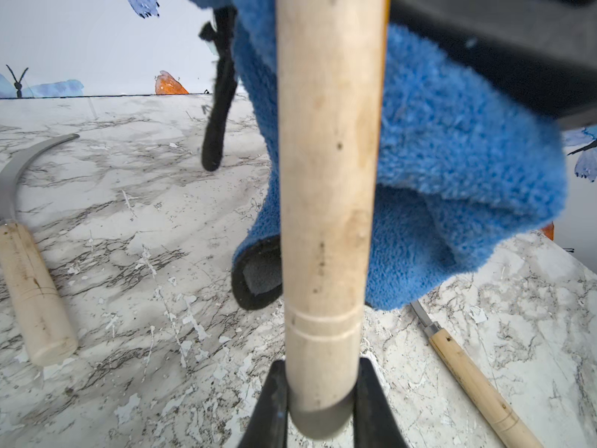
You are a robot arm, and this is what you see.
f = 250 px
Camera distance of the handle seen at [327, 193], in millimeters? 51 mm
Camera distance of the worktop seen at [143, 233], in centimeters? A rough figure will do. 27 cm
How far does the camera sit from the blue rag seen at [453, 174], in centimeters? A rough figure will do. 6 cm
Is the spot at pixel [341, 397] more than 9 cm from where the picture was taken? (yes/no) No
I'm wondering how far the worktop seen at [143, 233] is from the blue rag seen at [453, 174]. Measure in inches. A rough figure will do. 11 in
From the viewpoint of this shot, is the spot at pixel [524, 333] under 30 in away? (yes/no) Yes
